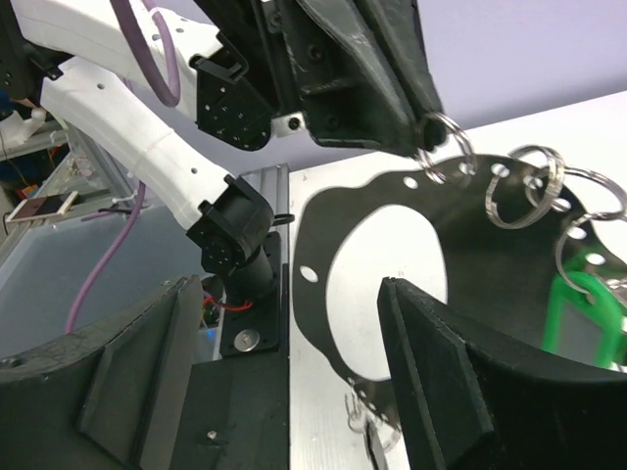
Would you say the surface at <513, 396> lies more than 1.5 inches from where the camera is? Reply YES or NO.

YES

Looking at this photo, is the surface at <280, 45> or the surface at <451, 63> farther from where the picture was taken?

the surface at <451, 63>

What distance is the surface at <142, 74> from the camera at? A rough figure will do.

about 13 inches

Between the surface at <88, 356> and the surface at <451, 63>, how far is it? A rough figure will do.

about 28 inches

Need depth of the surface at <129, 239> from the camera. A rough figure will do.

about 28 inches

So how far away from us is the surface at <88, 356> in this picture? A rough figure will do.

about 3 inches

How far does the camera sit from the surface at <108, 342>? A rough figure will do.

about 3 inches

